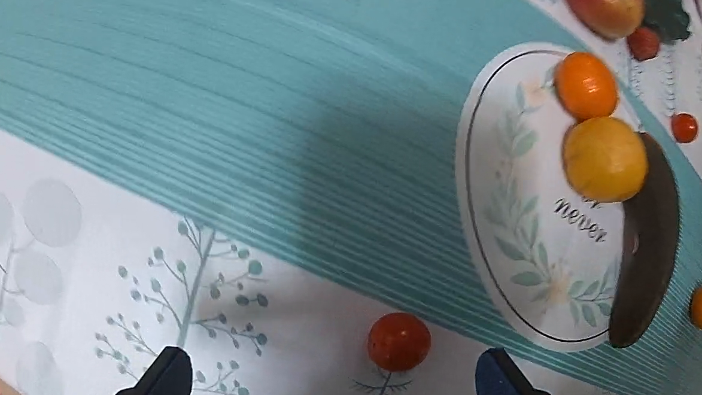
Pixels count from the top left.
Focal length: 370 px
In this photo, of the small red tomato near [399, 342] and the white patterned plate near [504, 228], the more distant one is the white patterned plate.
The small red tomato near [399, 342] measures 3.0 centimetres across.
